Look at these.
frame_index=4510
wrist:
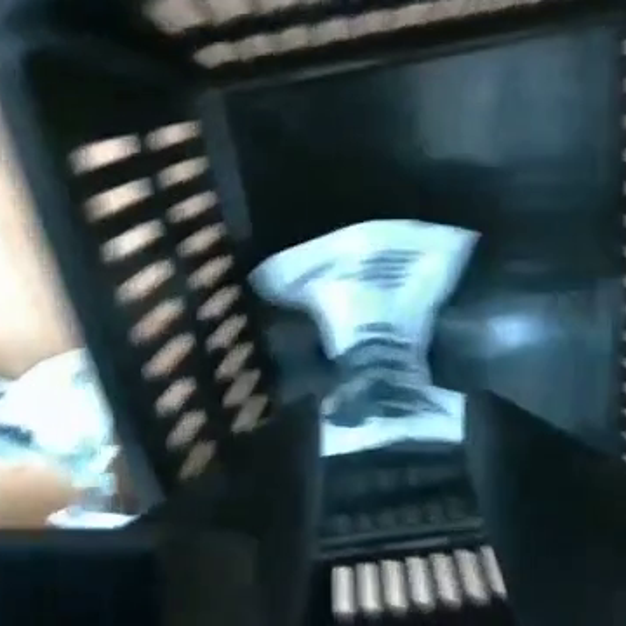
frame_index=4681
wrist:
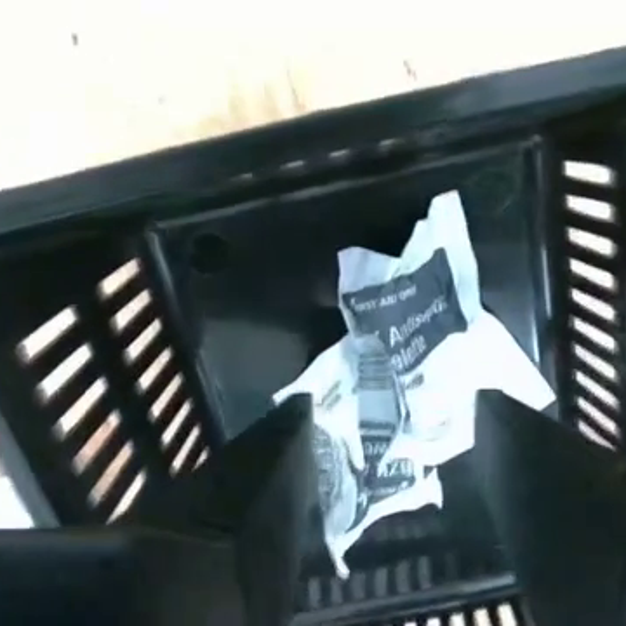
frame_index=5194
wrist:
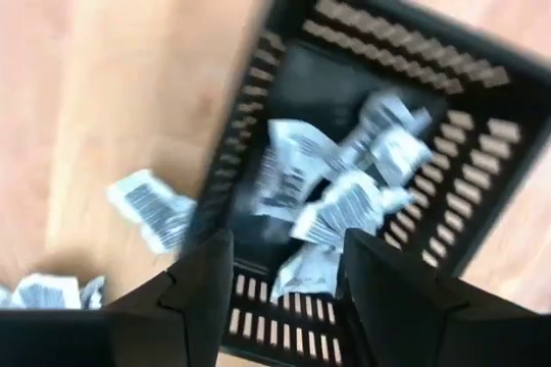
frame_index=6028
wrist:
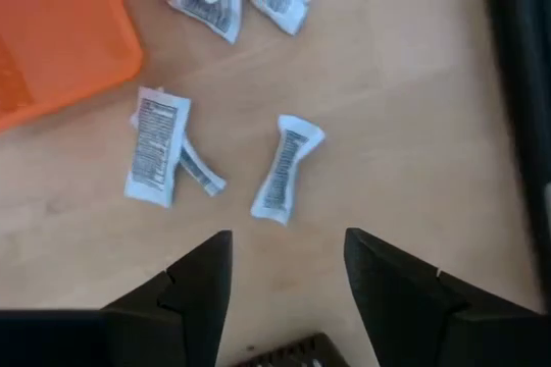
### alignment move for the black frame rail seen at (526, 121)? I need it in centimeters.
right: 14.1 centimeters; up: 2.5 centimeters

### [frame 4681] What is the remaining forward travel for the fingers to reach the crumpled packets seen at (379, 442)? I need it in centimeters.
1.7 centimeters

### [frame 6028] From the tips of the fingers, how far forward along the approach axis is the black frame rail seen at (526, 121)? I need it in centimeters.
8.9 centimeters

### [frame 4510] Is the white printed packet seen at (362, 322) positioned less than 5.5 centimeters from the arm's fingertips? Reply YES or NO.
YES

